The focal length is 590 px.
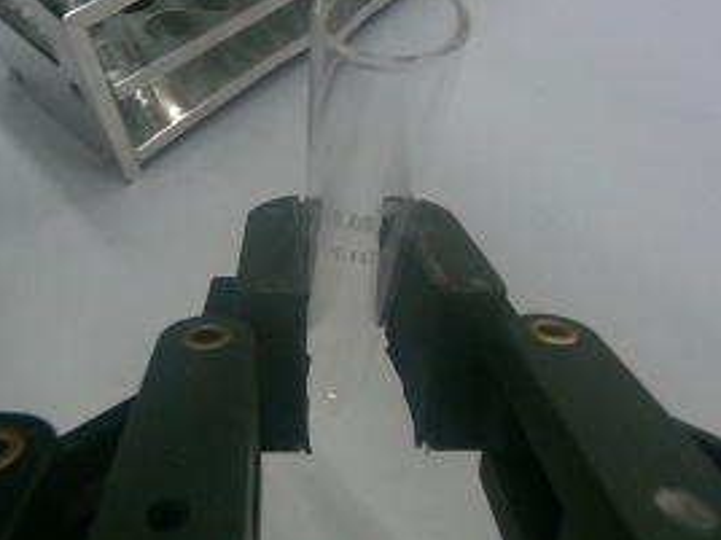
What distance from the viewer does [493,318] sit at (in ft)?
0.263

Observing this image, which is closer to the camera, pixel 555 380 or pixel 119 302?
pixel 555 380

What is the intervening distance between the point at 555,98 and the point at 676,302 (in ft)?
0.332

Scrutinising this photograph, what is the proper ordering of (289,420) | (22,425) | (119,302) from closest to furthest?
(22,425) → (289,420) → (119,302)

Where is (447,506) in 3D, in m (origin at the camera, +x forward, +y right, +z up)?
(0.160, 0.023, -0.063)

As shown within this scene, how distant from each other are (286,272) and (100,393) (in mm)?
119

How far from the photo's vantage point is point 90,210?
211mm

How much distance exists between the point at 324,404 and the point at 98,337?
0.077 metres

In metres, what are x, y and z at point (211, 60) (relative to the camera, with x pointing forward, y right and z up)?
(0.224, -0.059, 0.083)

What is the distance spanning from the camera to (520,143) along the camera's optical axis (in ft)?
0.777

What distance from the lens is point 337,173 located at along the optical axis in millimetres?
78

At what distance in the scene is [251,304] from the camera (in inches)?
3.05

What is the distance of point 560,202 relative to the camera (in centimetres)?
22.0

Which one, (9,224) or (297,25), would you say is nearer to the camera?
(9,224)

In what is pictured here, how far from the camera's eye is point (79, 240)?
0.203m

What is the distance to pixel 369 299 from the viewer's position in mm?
93

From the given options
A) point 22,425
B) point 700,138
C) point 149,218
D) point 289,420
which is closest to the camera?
point 22,425

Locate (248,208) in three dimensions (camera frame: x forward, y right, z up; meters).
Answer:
(0.214, -0.042, 0.023)

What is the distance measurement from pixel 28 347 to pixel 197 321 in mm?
135

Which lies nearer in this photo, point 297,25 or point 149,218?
point 149,218

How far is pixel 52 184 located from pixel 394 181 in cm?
18.8

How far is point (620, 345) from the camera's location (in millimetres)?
188

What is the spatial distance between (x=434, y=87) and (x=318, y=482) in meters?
0.123
